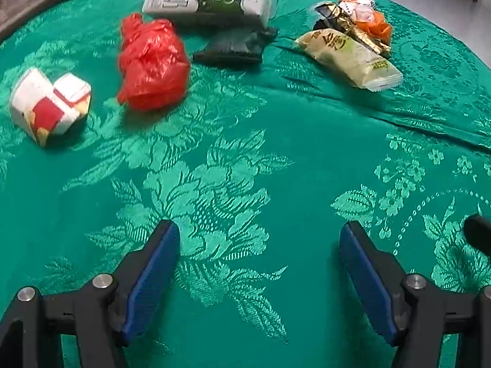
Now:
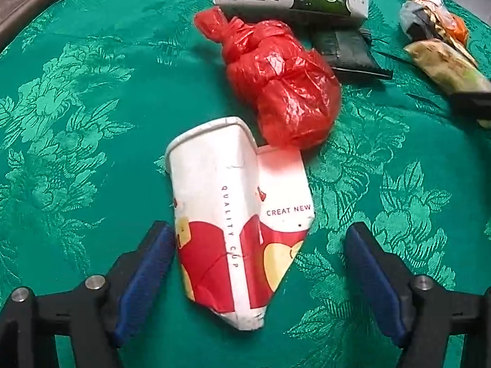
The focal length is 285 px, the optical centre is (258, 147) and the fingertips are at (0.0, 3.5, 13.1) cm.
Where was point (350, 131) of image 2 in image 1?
[205, 102]
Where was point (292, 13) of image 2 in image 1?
[197, 16]
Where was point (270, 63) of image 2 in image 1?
[139, 48]
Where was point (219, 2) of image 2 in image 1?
[145, 10]
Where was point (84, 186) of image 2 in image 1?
[20, 133]
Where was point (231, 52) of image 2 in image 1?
[126, 44]
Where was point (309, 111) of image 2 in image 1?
[149, 78]
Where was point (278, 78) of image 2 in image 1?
[139, 59]
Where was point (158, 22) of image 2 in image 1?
[110, 28]
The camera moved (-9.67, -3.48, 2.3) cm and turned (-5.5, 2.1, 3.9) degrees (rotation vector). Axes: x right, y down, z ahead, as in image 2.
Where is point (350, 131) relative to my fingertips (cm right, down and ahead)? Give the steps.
Match in image 1: (205, 102)
Lens distortion: small
Without the rotation = (205, 102) rotated by (5.5, -2.1, -3.9) degrees = (189, 77)
Shift in x = 189 - 350 = -161 px
Pixels from centre = 189 - 258 = -69 px
Depth = (focal length * move right - pixels from centre * move ahead) / shift = (285 * (-9.67) - (-69) * 2.3) / (-161) = (-2755.95 - (-158.7)) / (-161) = -2597.25 / (-161) = 16.1 cm
Right of the camera: about 5.4 cm
Down from the camera: about -0.9 cm
Offset = (right, down, depth) - fingertips = (5.4, -0.9, 16.1) - (0.0, 3.5, 13.1) = (5.4, -4.4, 3.0) cm
Between the fingers? no
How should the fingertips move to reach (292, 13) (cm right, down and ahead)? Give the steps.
Match in image 1: (197, 16)
Lens distortion: too large to triangulate
Estimated depth: about 19.6 cm
Right of the camera: about 2.6 cm
Down from the camera: about -10.1 cm
Offset = (right, down, depth) - fingertips = (2.6, -10.1, 19.6) - (0.0, 3.5, 13.1) = (2.6, -13.6, 6.5) cm
Between the fingers? no
